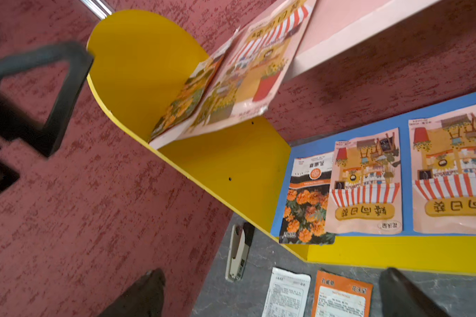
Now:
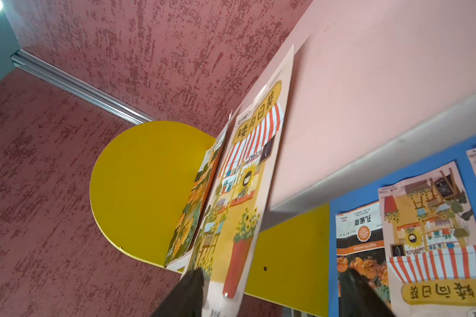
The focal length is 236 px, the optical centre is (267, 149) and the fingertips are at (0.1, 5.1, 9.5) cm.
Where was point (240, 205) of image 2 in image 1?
[263, 65]
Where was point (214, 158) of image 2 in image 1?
[214, 62]
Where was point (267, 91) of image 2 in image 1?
[290, 2]
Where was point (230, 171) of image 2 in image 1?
[244, 57]
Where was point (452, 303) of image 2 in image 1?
[370, 218]
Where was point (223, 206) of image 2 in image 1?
[239, 75]
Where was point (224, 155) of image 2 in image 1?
[232, 54]
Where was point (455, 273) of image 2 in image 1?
[377, 199]
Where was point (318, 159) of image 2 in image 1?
[342, 22]
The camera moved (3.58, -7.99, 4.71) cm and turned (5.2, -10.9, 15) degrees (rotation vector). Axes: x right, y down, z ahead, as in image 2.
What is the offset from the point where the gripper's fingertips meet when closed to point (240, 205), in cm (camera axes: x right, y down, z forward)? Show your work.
Match in image 1: (263, 65)
Lens distortion: small, but non-square pixels can throw off triangulation
Estimated depth ≈ 14.6 cm
Right of the camera ≈ -1.6 cm
Down from the camera ≈ 3.3 cm
Offset = (right, down, depth) − fingertips = (-1.6, 3.3, 14.6) − (0.1, 5.1, 9.5) = (-1.7, -1.8, 5.1) cm
Would closing now pinch that exact spot? no
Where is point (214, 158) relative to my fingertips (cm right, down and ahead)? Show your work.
Match in image 1: (214, 62)
Lens distortion: small, but non-square pixels can throw off triangulation
Estimated depth ≈ 30.3 cm
Right of the camera = (x − centre x) × depth ÷ focal length = (214 − 267) × 30.3 ÷ 236 = -6.8 cm
Down from the camera = (y − centre y) × depth ÷ focal length = (158 − 149) × 30.3 ÷ 236 = 1.2 cm
Offset = (right, down, depth) − fingertips = (-6.8, 1.2, 30.3) − (0.1, 5.1, 9.5) = (-6.9, -3.9, 20.8) cm
Would closing now pinch that exact spot? no
